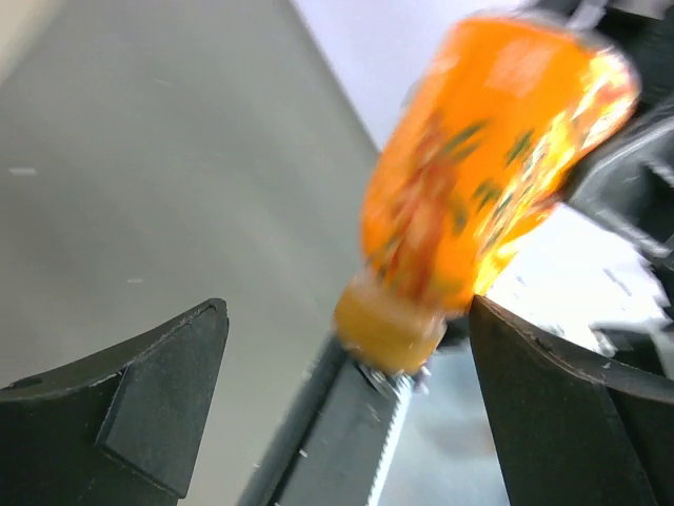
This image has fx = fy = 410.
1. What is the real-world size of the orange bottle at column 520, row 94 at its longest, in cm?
Roughly 11.2 cm
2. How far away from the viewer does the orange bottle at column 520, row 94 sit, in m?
Roughly 0.105 m
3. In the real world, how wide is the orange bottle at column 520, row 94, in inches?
Roughly 2.0 in
